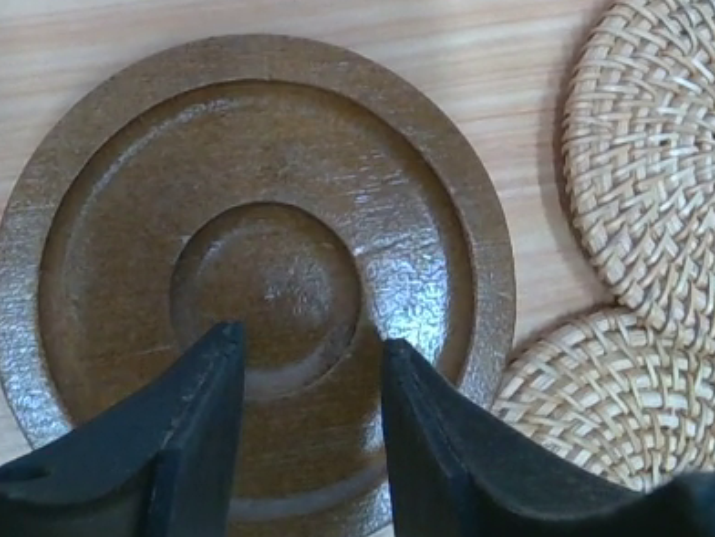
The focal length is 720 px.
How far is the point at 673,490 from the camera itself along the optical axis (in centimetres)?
3.5

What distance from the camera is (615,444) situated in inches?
6.87

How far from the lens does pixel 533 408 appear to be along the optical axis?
0.169 m

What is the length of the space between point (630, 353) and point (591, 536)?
141 millimetres

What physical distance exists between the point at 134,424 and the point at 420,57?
0.109m

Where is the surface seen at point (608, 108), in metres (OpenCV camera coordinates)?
(0.060, -0.038, 0.174)

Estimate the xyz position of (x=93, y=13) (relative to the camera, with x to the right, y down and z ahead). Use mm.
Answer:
(-55, -53, 145)

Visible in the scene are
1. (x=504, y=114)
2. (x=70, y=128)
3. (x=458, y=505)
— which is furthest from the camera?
(x=504, y=114)

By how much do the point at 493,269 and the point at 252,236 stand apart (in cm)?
5.3

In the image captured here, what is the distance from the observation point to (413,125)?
15.2 centimetres

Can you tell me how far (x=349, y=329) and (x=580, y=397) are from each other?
0.060m

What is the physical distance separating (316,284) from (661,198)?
8.8cm

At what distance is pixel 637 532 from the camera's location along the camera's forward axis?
38mm

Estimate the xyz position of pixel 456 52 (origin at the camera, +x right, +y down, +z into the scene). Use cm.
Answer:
(2.3, -5.0, 16.6)

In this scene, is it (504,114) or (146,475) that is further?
(504,114)

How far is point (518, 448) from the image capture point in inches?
3.45

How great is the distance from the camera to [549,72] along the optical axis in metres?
0.172

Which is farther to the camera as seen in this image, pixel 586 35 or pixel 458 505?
pixel 586 35

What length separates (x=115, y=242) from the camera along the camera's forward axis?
0.464 ft

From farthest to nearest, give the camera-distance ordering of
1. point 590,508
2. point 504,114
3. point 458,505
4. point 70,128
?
point 504,114, point 70,128, point 458,505, point 590,508

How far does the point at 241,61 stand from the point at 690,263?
11.6 cm

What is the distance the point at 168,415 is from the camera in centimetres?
9.4

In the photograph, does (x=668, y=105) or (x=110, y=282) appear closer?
(x=110, y=282)
